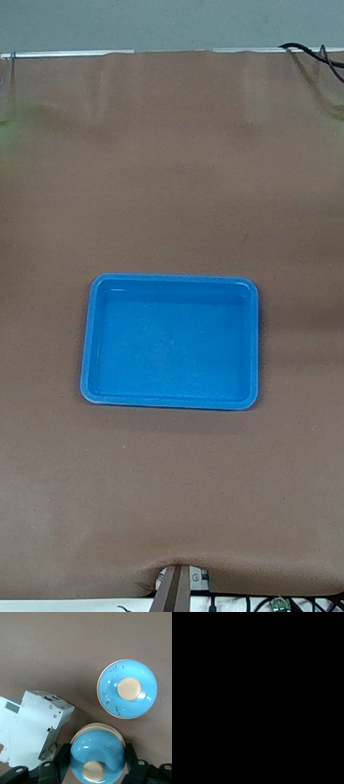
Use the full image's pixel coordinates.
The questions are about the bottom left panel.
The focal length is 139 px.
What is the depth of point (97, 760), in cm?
12.6
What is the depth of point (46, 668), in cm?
16.5
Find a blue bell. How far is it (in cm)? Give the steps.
Position in the image: (97, 752)
Endpoints: (70, 753), (125, 753)
Size in the image = 125 - 70 = 55 px
True size ~ 5.5 cm
Depth = focal length * true size / size in the image = 139 * 5.5 / 55 = 13.9 cm
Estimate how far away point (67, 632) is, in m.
0.160
